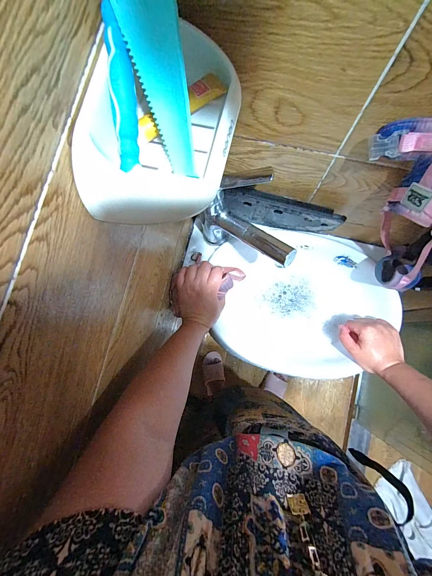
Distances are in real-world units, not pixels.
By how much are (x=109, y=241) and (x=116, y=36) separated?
141 millimetres

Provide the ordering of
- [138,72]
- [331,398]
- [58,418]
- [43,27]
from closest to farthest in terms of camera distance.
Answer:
[43,27]
[138,72]
[58,418]
[331,398]

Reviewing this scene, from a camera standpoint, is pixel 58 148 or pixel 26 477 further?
pixel 26 477

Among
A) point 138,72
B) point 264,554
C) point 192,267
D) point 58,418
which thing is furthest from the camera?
point 192,267

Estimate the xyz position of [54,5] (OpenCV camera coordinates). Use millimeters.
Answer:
(-84, -147, 142)

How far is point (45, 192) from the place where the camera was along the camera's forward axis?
163mm

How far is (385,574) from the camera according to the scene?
0.18 metres

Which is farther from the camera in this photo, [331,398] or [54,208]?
[331,398]

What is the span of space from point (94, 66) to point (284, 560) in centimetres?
37.1

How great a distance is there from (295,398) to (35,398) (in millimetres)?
1275

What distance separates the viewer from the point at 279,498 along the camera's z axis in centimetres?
26.4

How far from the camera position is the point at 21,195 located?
14.7 cm

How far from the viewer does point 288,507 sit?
0.26 meters

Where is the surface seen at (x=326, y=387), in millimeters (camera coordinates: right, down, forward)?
(532, 479, 1280)

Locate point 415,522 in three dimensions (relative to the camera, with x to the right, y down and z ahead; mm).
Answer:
(855, 1007, 1134)

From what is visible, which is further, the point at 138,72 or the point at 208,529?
the point at 208,529

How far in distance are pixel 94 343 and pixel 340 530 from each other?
27.6cm

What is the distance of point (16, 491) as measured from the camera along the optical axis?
19.7 centimetres

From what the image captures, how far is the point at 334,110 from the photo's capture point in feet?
0.86

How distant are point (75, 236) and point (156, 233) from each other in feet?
0.54

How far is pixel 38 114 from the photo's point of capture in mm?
146

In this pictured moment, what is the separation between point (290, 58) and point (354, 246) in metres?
0.37

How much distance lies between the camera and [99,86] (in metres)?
0.18
